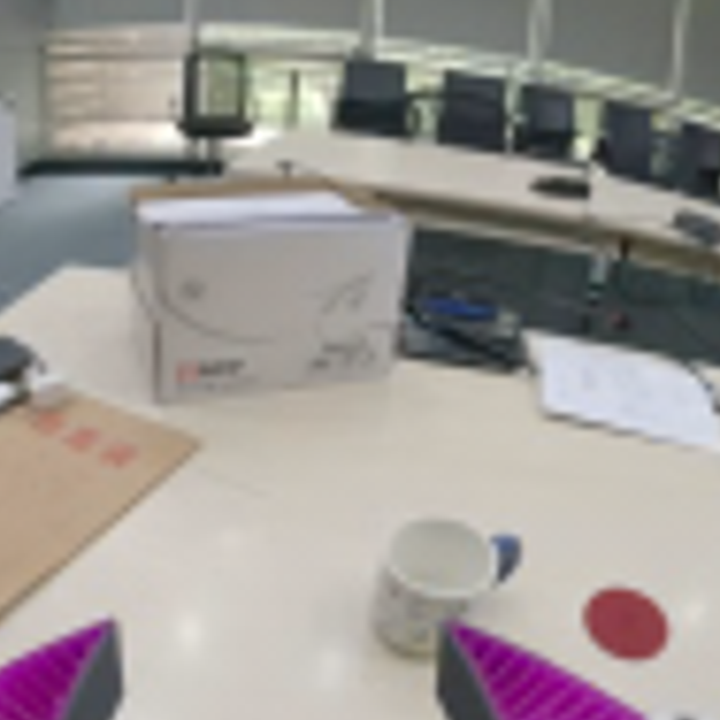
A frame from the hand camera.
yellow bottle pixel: not in this picture
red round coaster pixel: (631, 624)
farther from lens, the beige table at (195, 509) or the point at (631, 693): the beige table at (195, 509)
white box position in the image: (271, 287)
